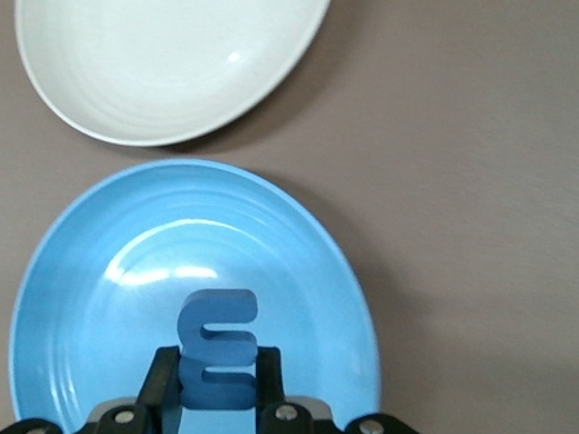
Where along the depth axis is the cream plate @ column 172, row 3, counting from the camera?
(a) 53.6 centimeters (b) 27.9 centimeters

(b)

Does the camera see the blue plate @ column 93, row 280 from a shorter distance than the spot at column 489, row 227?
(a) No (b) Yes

(a)

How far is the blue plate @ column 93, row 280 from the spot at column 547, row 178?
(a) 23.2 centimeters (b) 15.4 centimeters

(a)

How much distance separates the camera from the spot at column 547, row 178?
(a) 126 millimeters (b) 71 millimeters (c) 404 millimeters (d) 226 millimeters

(d)

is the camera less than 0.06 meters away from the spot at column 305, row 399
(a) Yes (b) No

(b)

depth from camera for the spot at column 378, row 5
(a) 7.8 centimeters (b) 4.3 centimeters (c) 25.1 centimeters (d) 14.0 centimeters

(c)

